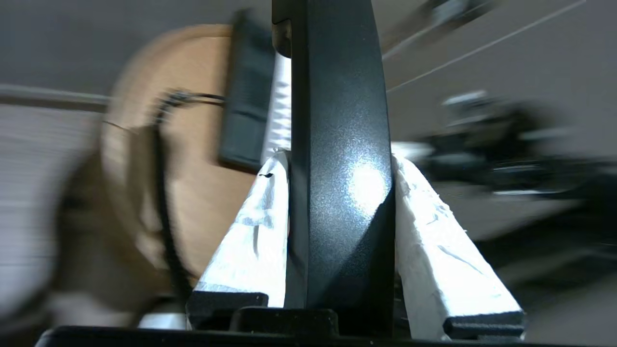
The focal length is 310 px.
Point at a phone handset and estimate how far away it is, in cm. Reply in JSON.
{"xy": [338, 144], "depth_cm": 9.8}
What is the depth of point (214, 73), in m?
0.42
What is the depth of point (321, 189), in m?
0.09
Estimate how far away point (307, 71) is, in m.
0.10
